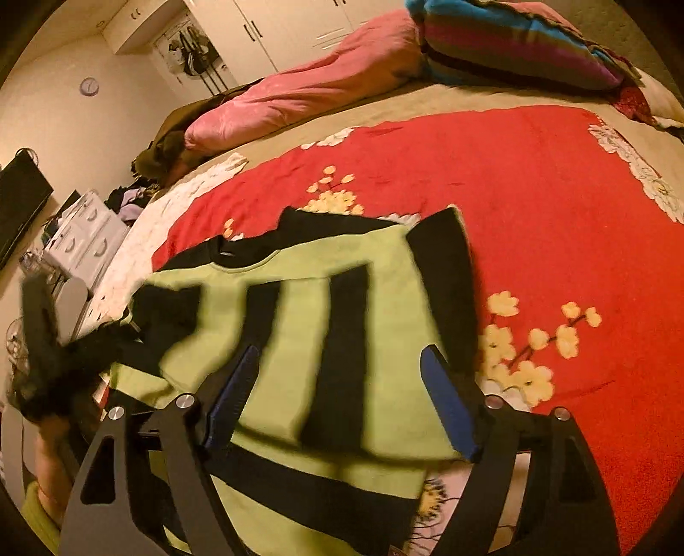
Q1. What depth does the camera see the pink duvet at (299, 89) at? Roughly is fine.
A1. 57 cm

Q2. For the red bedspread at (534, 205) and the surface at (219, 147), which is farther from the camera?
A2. the surface at (219, 147)

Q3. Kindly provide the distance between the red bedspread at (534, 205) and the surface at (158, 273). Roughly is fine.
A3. 52 cm

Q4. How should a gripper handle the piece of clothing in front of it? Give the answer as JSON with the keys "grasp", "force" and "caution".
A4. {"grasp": "pinch the fabric at an edge or corner", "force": "gentle but firm enough that the cloth does not slip", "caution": "avoid catching the bedding underneath"}

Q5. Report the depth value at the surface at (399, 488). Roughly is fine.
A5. 11 cm

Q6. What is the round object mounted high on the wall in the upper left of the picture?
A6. It looks like a wall clock.

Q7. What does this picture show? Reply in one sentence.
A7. A gripper is held over a partly folded striped garment on a bed in a bedroom, with bedding piled behind it and white cabinets in the background.

